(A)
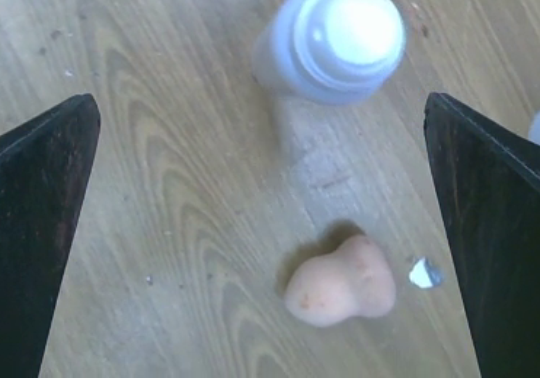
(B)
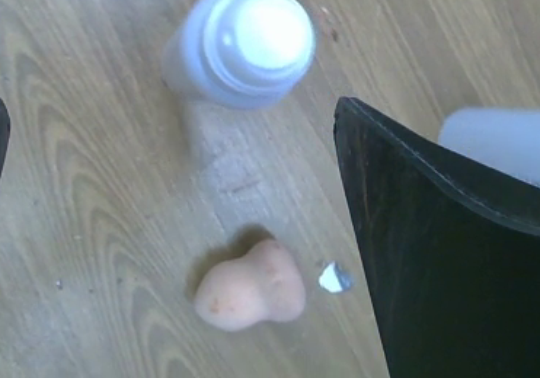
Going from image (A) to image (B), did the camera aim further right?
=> yes
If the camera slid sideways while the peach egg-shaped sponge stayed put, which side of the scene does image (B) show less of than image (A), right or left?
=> left
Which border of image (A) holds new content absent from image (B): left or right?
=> left
